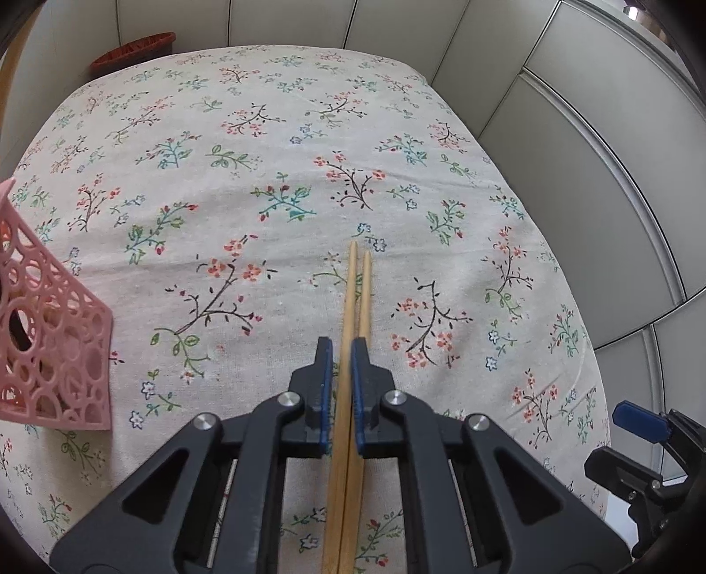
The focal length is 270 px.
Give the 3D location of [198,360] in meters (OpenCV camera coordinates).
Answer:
(-0.069, 0.040, 0.114)

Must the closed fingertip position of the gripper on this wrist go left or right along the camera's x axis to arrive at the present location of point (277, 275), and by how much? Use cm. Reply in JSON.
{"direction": "left", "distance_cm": 3.3}

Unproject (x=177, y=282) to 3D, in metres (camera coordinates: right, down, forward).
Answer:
(-0.089, 0.003, 0.128)

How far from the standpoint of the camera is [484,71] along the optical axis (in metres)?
0.60

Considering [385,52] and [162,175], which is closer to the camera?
[162,175]

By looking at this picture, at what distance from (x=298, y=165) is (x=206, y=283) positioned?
0.10 m

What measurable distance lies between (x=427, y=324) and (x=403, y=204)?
0.287 feet

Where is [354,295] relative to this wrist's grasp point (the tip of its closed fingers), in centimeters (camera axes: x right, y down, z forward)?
(0.8, -2.6, 1.5)

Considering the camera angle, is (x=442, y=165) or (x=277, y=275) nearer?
(x=277, y=275)

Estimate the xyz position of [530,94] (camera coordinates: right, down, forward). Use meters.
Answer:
(0.528, -0.510, 0.485)

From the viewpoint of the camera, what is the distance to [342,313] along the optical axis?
0.461 feet

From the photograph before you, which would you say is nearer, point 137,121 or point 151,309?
point 151,309

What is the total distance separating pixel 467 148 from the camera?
0.25 m

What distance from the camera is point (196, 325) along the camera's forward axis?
0.12 meters

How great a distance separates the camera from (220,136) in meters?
0.18

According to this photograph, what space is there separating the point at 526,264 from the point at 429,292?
0.11 metres

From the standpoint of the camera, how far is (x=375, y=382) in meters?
0.09

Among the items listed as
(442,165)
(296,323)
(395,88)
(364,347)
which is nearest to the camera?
(364,347)

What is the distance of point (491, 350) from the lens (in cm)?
14.6

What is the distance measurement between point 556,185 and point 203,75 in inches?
30.38

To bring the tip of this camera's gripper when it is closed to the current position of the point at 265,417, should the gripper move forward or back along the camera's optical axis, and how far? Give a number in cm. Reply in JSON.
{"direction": "back", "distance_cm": 6.2}

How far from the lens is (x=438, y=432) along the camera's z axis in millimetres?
62

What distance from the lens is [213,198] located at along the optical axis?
0.509 ft

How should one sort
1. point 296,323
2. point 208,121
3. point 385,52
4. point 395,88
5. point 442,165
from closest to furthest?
point 296,323 < point 208,121 < point 442,165 < point 395,88 < point 385,52

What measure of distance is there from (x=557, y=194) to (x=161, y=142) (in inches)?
31.14

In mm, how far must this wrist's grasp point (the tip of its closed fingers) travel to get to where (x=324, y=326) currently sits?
14
